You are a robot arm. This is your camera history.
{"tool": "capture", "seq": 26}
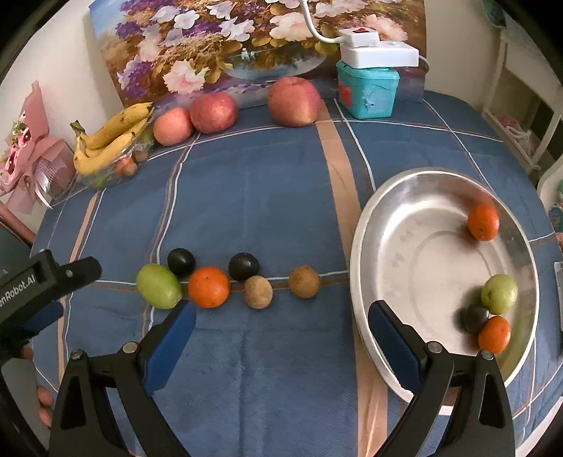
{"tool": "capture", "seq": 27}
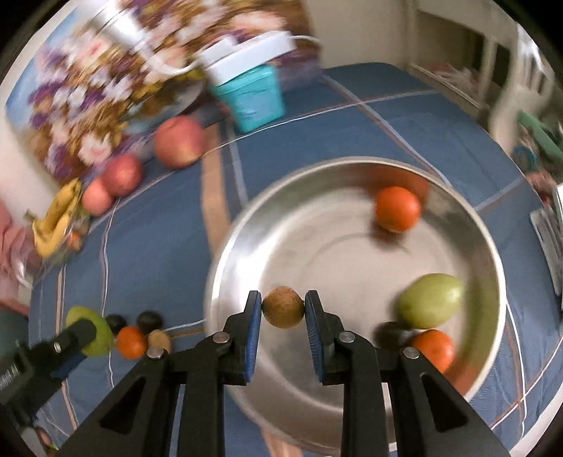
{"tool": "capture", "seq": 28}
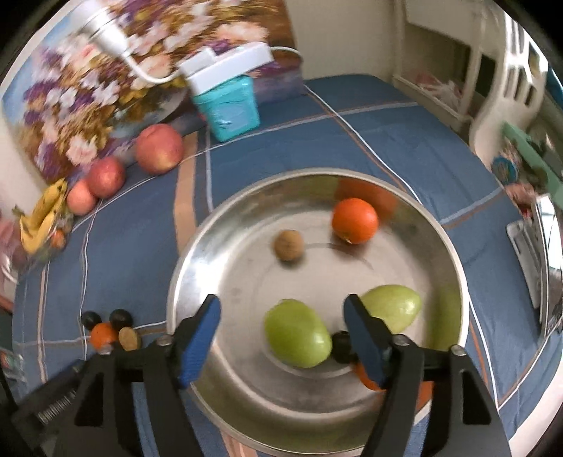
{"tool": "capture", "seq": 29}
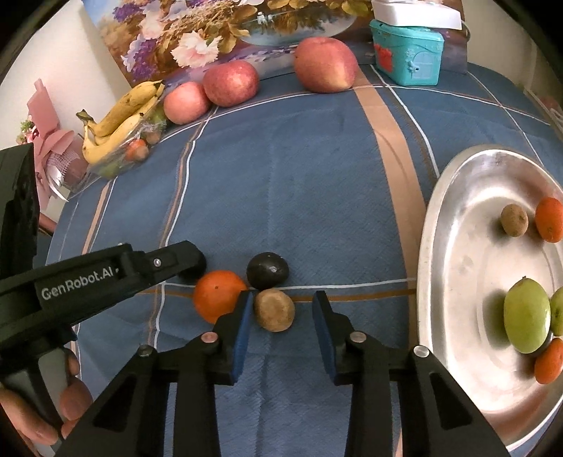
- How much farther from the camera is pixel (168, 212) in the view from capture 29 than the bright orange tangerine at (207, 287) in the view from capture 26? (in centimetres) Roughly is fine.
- 4cm
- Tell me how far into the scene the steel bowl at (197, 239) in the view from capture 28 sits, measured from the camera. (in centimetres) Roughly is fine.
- 17cm
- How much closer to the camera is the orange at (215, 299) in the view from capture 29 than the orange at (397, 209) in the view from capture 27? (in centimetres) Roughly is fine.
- 2cm
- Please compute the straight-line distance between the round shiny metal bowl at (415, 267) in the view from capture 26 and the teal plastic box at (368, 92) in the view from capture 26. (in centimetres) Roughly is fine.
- 23cm
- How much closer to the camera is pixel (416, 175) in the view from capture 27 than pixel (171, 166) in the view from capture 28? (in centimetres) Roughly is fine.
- 11cm
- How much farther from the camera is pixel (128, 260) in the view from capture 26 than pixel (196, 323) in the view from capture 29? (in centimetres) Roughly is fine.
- 7cm
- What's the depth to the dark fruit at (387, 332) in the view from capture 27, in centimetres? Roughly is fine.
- 12cm
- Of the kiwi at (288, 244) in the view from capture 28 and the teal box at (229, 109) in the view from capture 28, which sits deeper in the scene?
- the teal box
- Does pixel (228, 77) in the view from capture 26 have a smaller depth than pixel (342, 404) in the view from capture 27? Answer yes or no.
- no
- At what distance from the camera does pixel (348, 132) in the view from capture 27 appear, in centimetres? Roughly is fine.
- 23cm
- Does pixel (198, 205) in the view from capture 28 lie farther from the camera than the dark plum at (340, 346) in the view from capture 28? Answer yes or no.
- yes
